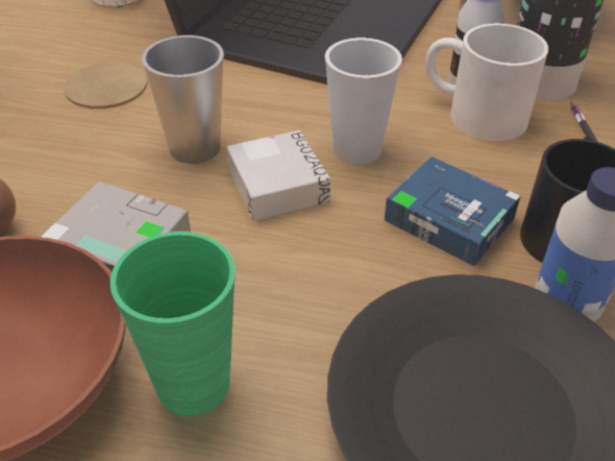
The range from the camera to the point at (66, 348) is 500 millimetres.
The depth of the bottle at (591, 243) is 470 millimetres.
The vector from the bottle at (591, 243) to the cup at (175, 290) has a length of 277 millimetres.
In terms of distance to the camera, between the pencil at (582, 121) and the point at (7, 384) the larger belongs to the pencil at (582, 121).
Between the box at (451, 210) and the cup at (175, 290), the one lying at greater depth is the box.
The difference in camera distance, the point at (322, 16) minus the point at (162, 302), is 386 millimetres.
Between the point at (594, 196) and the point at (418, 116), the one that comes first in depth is the point at (594, 196).
